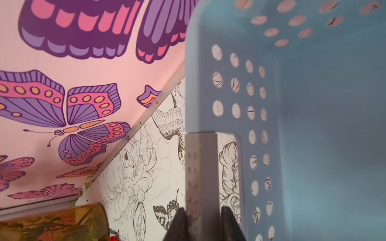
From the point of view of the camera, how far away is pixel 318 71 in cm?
11.7

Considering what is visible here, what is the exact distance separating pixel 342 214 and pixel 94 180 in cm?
54.6

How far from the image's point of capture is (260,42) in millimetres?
119

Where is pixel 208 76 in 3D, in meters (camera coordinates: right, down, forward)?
(0.008, -0.021, 0.092)

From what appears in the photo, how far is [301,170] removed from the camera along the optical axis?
0.124 meters

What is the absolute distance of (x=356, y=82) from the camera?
0.337 ft

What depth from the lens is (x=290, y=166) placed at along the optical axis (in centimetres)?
12.8

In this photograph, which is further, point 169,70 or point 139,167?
point 139,167

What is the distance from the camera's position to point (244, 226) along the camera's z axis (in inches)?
4.08

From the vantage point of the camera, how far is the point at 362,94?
10.1 cm

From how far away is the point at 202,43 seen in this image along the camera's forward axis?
9.2 cm

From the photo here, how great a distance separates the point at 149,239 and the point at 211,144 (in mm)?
250

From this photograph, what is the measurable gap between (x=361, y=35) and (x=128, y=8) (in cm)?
19.3

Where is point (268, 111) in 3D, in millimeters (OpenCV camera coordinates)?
(55, -6, 126)

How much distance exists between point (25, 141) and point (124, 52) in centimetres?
24.8

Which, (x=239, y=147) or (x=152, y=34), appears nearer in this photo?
(x=239, y=147)

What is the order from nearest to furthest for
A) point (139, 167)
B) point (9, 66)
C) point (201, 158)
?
point (201, 158), point (9, 66), point (139, 167)

